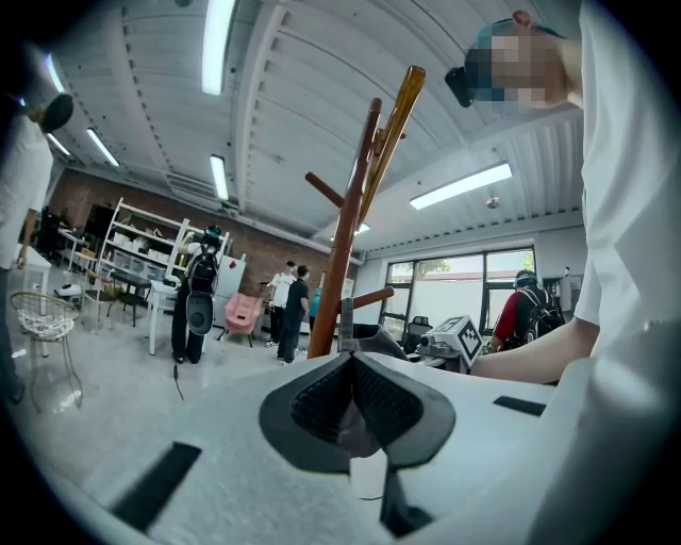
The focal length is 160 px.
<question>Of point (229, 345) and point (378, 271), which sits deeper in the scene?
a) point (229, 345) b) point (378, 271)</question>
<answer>b</answer>
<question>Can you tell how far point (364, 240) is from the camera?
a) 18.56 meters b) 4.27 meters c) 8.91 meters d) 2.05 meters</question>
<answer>b</answer>
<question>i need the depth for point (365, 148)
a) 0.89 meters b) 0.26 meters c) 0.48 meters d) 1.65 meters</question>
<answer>b</answer>
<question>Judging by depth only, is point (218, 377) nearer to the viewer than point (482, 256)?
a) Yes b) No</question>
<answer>a</answer>
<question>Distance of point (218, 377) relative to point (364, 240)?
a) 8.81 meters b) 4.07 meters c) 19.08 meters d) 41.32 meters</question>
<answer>b</answer>
